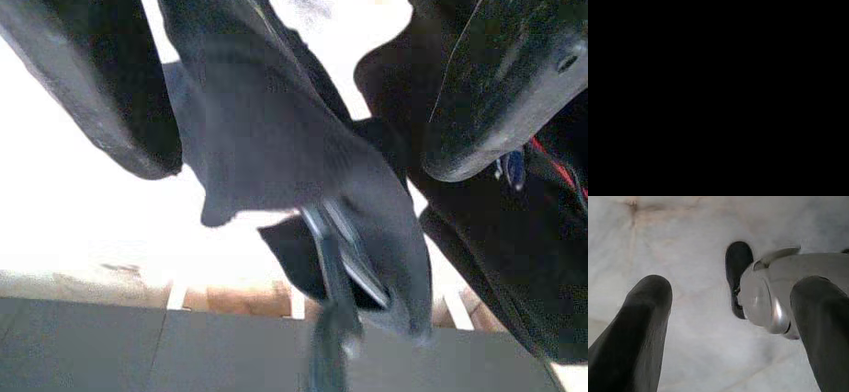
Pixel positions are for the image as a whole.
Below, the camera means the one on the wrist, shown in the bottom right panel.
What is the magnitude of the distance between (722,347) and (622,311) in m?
0.584

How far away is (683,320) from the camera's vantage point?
0.626 meters

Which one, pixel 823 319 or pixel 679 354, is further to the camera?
pixel 679 354

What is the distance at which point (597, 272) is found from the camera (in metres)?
0.602

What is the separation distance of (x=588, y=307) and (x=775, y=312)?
548 mm

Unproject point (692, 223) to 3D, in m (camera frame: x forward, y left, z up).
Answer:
(0.573, 0.063, 0.172)

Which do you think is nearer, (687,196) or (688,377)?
(687,196)

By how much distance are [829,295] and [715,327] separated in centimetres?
55.5

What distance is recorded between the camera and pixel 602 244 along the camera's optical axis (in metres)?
0.586

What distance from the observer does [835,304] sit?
77 mm

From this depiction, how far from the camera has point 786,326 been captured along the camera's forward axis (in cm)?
24.1

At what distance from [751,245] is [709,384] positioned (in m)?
0.385

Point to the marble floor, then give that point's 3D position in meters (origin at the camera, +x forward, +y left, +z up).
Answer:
(600,205), at (0.564, 0.290, 0.217)

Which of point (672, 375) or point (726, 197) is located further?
point (672, 375)

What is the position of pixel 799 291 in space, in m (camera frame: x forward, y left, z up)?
(0.099, -0.033, 0.001)

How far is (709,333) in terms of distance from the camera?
2.070 feet

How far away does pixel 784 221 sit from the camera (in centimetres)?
57.3

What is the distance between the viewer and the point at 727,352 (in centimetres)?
64.1
